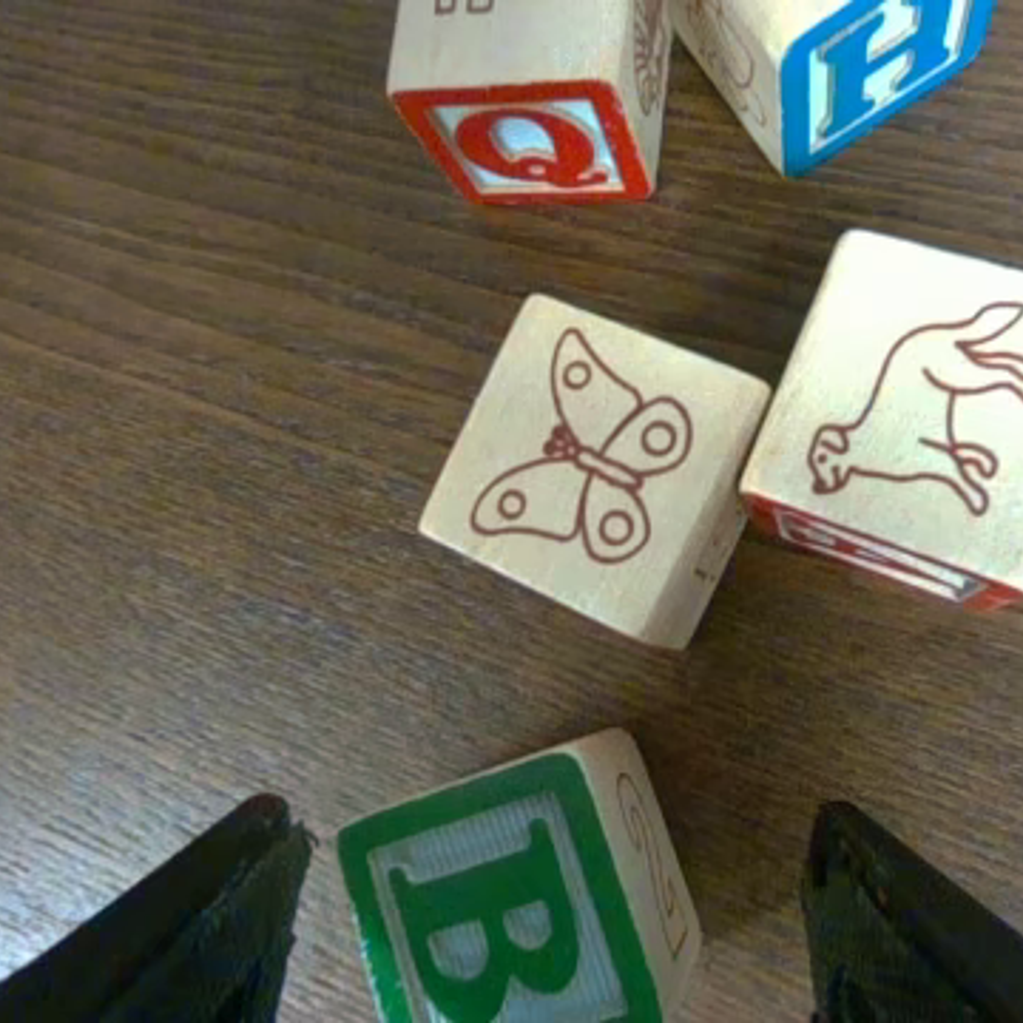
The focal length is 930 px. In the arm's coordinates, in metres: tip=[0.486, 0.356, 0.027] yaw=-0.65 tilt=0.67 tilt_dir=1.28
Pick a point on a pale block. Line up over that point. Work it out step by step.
Pale block: at (942, 396)
Spot straight below the gripper: (544, 846)
Error right in the image ~ 0.041 m
Error up in the image ~ 0.045 m
Image right, in the arm's axes = (cos(yaw), sin(yaw)) = (cos(-0.65), sin(-0.65)) = (0.796, -0.605)
Image up, in the arm's axes = (-sin(yaw), cos(yaw)) = (0.605, 0.796)
Move = error right * image right + error up * image up = 0.041 * (0.796, -0.605) + 0.045 * (0.605, 0.796) = (0.060, 0.011) m
Goal = tip + move = (0.486, 0.356) + (0.060, 0.011) = (0.546, 0.367) m
Distance to move = sqrt(0.060**2 + 0.011**2) = 0.061 m
Lined up before moving (within 0.02 m)? 0.061 >= 0.02, so no
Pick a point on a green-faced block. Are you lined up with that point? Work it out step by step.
Green-faced block: at (527, 913)
Spot straight below the gripper: (544, 846)
Error right in the image ~ -0.002 m
Error up in the image ~ -0.006 m
Image right, in the arm's axes = (cos(yaw), sin(yaw)) = (cos(-0.65), sin(-0.65)) = (0.796, -0.605)
Image up, in the arm's axes = (-sin(yaw), cos(yaw)) = (0.605, 0.796)
Move = error right * image right + error up * image up = -0.002 * (0.796, -0.605) + (-0.006) * (0.605, 0.796) = (-0.005, -0.004) m
Goal = tip + move = (0.486, 0.356) + (-0.005, -0.004) = (0.481, 0.352) m
Distance to move = sqrt((-0.005)**2 + (-0.004)**2) = 0.006 m
Lined up (within 0.02 m)? 0.006 < 0.02, so yes
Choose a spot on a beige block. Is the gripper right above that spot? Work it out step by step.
Beige block: at (527, 75)
Spot straight below the gripper: (544, 846)
Error right in the image ~ -0.002 m
Error up in the image ~ 0.088 m
Image right, in the arm's axes = (cos(yaw), sin(yaw)) = (cos(-0.65), sin(-0.65)) = (0.796, -0.605)
Image up, in the arm's axes = (-sin(yaw), cos(yaw)) = (0.605, 0.796)
Move = error right * image right + error up * image up = -0.002 * (0.796, -0.605) + 0.088 * (0.605, 0.796) = (0.052, 0.071) m
Goal = tip + move = (0.486, 0.356) + (0.052, 0.071) = (0.538, 0.427) m
Distance to move = sqrt(0.052**2 + 0.071**2) = 0.088 m
Lined up (within 0.02 m)? 0.088 >= 0.02, so no
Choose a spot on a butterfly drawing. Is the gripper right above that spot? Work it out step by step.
Butterfly drawing: at (620, 439)
Spot straight below the gripper: (544, 846)
Error right in the image ~ 0.009 m
Error up in the image ~ 0.042 m
Image right, in the arm's axes = (cos(yaw), sin(yaw)) = (cos(-0.65), sin(-0.65)) = (0.796, -0.605)
Image up, in the arm's axes = (-sin(yaw), cos(yaw)) = (0.605, 0.796)
Move = error right * image right + error up * image up = 0.009 * (0.796, -0.605) + 0.042 * (0.605, 0.796) = (0.033, 0.028) m
Goal = tip + move = (0.486, 0.356) + (0.033, 0.028) = (0.519, 0.384) m
Distance to move = sqrt(0.033**2 + 0.028**2) = 0.043 m
Lined up (within 0.02 m)? 0.043 >= 0.02, so no
